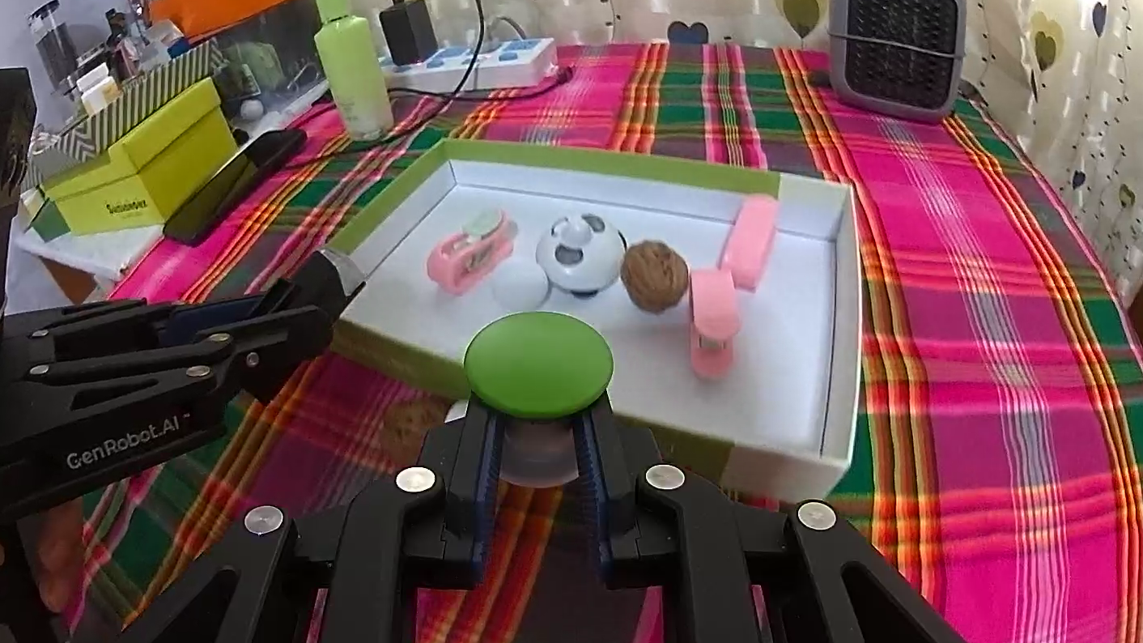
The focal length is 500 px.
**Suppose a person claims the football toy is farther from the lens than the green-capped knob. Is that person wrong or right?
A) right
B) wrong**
A)

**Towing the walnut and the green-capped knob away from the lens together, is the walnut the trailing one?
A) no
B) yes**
A)

